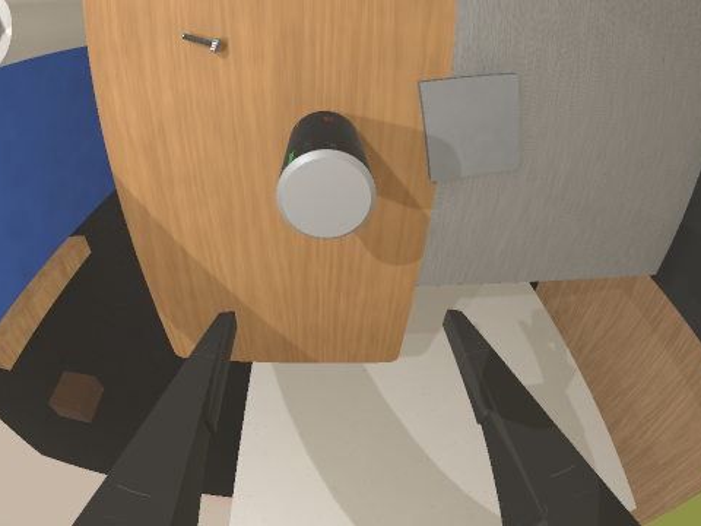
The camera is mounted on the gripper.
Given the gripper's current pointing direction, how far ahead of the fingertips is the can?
~12.7 cm
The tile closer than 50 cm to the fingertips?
Yep
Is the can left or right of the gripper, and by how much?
0.2 cm to the left
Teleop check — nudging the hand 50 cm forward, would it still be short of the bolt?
Nope
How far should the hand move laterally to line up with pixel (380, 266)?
7.0 cm to the right
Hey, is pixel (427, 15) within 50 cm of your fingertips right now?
Yep
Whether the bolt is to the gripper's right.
Nope
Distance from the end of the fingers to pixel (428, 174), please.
~27.3 cm
